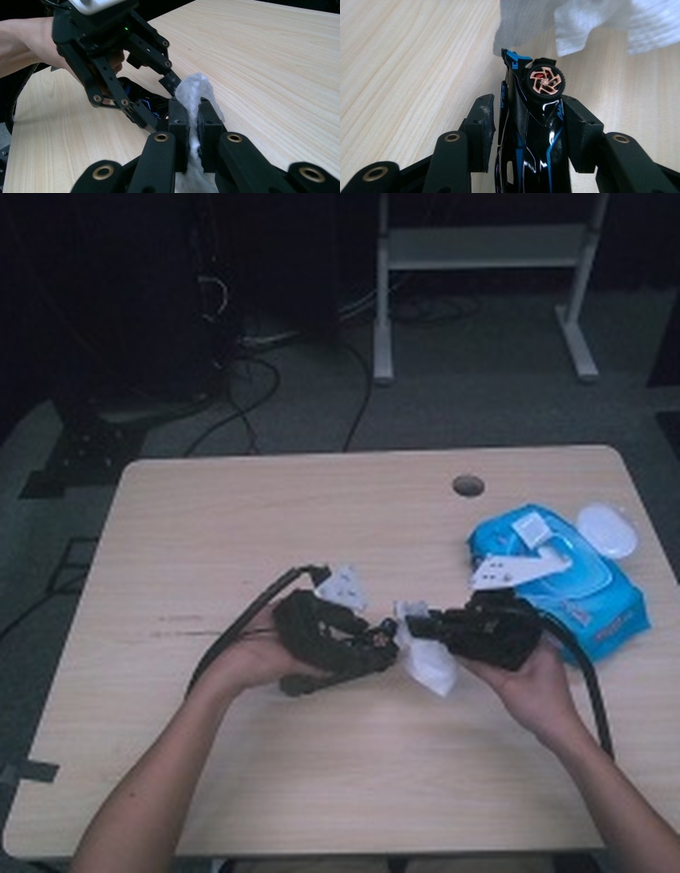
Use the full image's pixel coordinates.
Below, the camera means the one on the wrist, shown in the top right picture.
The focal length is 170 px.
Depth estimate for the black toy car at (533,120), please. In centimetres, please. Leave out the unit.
7.6
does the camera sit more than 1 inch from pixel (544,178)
Yep
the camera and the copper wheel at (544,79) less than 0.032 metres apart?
Nope
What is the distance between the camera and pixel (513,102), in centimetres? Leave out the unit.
8.2
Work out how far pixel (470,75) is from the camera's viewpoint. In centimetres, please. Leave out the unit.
16.9
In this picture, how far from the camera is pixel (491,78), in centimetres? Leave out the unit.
16.8
